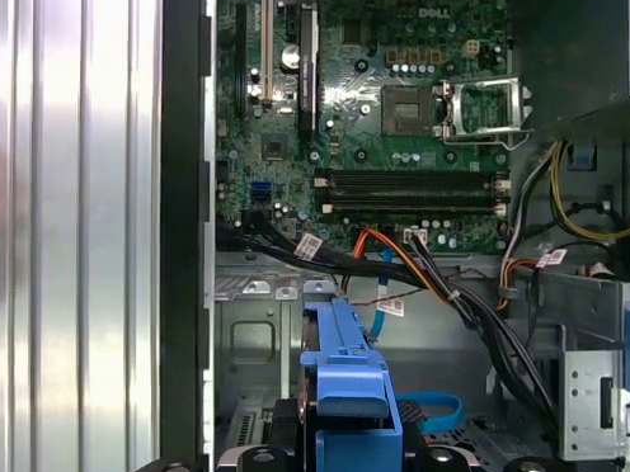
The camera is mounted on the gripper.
estimated depth of the bay floor @ (250,336): 16.8 inches
the point at (516,108) distance to camera: 15.8 inches
depth order the point at (595,10) vs the point at (394,380) - farther: the point at (394,380)
the point at (140,99) range from camera: 16.8 inches
estimated depth of the point at (76,297): 16.7 inches
viewer distance to the point at (423,193): 16.3 inches
the point at (19,260) distance from viewpoint: 16.6 inches
distance between the bay floor @ (250,336) and the point at (516,108): 11.3 inches
